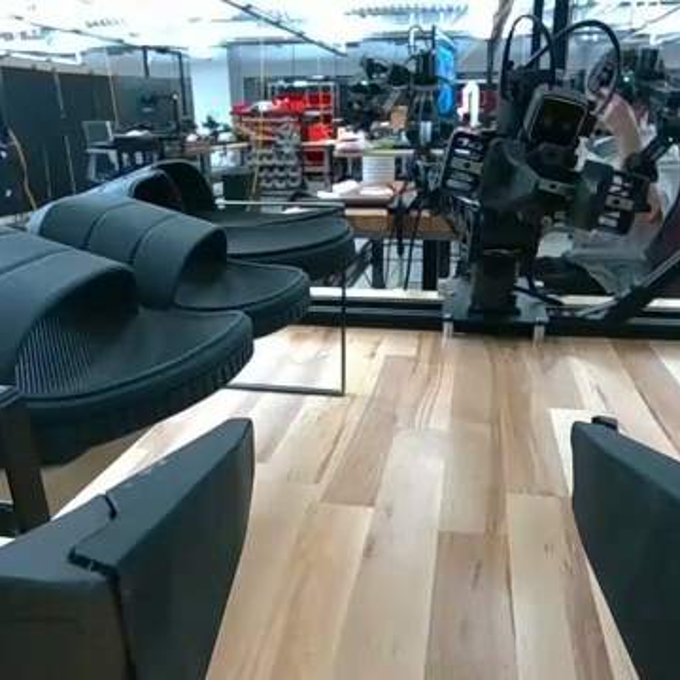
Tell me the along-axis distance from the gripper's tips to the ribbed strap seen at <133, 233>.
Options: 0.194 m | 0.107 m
0.194 m
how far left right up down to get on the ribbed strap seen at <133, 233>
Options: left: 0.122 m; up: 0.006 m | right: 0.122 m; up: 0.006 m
left: 0.122 m; up: 0.006 m
